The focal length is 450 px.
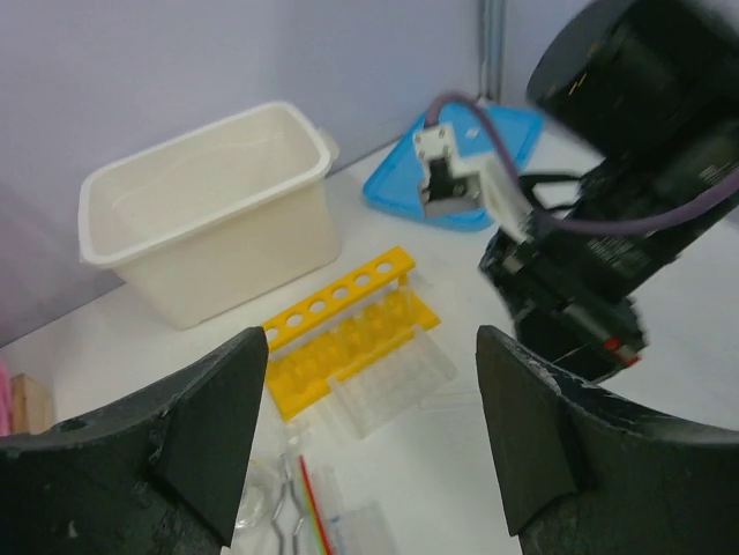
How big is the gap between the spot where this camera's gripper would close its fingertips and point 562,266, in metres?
0.143

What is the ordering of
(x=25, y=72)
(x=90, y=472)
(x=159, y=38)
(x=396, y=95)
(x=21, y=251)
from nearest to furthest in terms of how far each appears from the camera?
(x=90, y=472), (x=25, y=72), (x=159, y=38), (x=21, y=251), (x=396, y=95)

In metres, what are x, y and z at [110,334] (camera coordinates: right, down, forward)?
(-0.408, 0.089, 0.684)

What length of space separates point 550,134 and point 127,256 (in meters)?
0.732

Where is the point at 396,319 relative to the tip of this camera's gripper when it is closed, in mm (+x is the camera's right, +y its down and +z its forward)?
(29, 37, 444)

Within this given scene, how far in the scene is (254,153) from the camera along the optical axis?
0.752 metres

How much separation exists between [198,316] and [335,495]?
32.9 centimetres

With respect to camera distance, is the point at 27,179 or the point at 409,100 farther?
the point at 409,100

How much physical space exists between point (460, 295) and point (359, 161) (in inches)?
15.42

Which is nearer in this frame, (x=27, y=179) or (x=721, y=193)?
(x=721, y=193)

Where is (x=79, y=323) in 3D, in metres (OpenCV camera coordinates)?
(-0.476, 0.074, 0.713)

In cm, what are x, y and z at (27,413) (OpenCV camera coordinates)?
(-44.4, 17.4, 56.6)

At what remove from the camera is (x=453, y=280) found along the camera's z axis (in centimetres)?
64.8

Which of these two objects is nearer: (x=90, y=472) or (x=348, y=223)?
(x=90, y=472)

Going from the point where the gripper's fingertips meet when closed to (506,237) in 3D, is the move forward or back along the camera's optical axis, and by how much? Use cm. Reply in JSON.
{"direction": "forward", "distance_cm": 11.5}

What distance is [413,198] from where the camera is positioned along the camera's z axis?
77.0cm

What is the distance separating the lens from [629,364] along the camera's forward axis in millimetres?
245

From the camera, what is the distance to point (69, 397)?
0.620m

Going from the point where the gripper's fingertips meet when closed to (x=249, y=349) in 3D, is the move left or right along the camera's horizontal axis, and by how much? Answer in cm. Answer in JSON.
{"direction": "left", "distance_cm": 3.3}

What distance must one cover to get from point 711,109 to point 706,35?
0.106ft

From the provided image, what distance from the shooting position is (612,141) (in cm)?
20.4

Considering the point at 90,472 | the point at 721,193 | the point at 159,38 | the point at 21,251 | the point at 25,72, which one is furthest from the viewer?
the point at 21,251

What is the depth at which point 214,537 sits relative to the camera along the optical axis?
0.322ft

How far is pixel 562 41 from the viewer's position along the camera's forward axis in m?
0.207

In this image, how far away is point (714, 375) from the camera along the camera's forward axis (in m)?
0.500

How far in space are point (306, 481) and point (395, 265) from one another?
267 mm

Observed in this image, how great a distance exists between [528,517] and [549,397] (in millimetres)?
32
